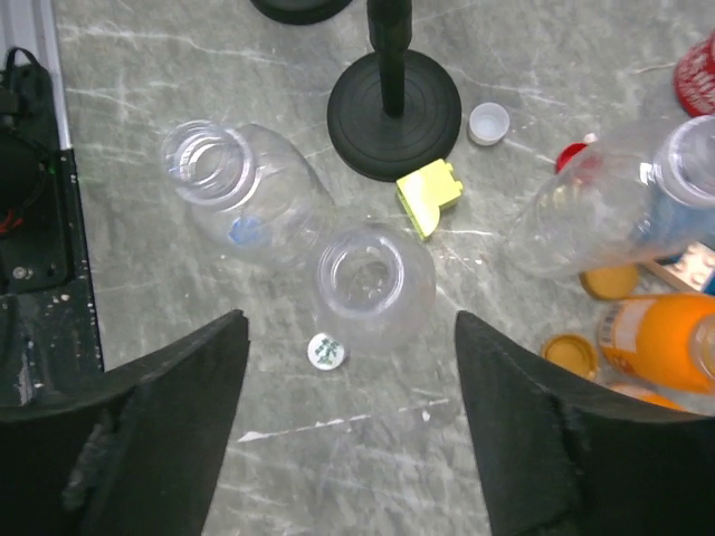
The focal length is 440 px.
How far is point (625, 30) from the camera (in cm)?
35.6
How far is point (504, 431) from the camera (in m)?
0.095
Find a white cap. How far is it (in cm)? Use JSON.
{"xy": [489, 117], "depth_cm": 34.7}
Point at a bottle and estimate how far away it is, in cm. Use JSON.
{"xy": [631, 200], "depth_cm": 17.9}
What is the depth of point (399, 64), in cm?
27.3
